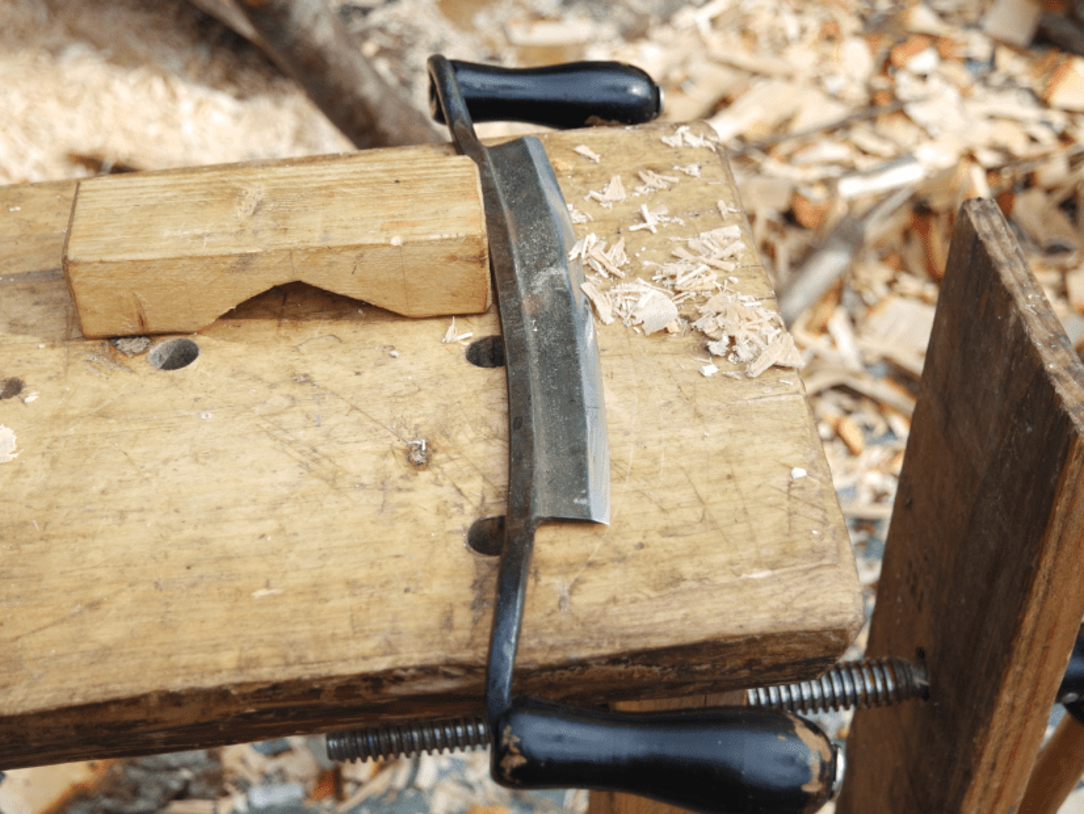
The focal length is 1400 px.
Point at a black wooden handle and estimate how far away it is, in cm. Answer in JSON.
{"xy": [555, 93], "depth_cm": 84.1}
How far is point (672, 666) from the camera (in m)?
0.640
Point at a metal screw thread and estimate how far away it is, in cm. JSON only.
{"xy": [789, 695], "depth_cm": 78.8}
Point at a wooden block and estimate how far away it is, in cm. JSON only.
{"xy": [277, 240], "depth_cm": 71.4}
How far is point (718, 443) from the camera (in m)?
0.687
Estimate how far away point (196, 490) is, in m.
0.679
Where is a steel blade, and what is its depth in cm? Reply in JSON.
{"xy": [547, 344], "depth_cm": 70.5}
